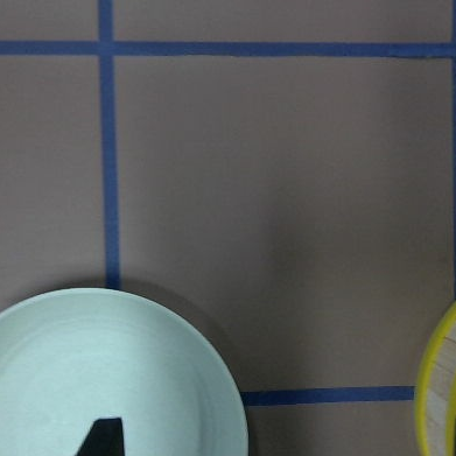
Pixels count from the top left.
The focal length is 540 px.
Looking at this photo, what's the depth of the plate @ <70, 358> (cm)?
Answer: 36.5 centimeters
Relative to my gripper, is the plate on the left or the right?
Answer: left
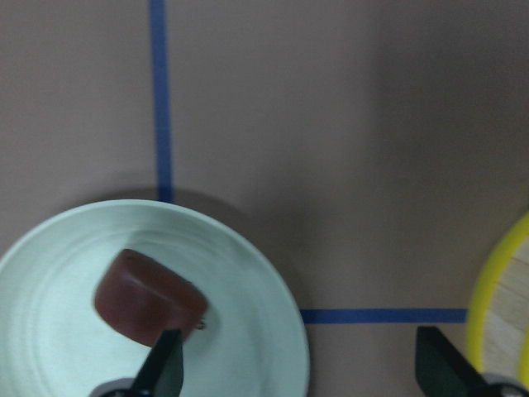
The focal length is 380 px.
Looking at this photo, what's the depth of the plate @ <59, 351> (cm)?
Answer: 24.9 centimeters
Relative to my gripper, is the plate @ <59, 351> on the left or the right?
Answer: left
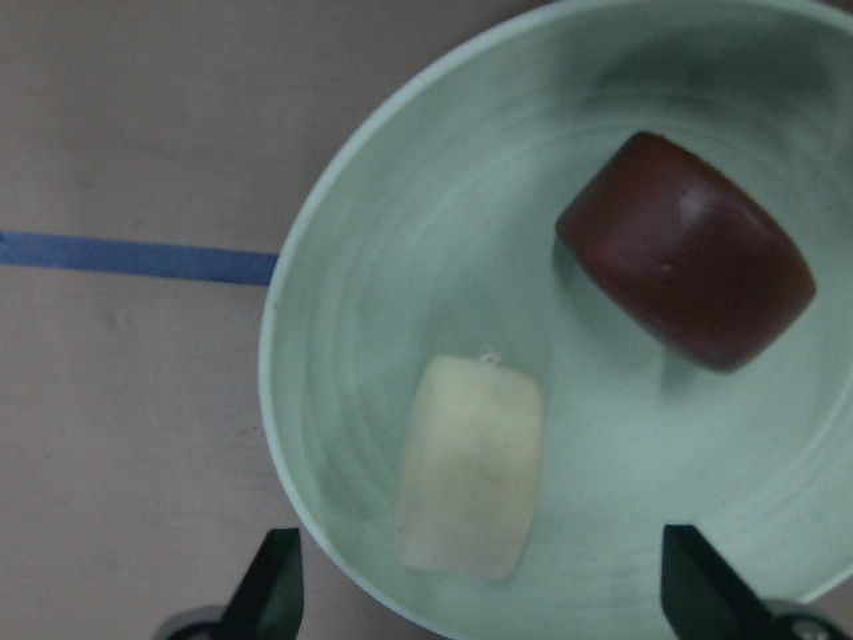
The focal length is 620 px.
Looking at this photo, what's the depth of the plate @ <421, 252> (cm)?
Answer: 17.0 centimeters
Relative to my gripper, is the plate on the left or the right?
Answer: left
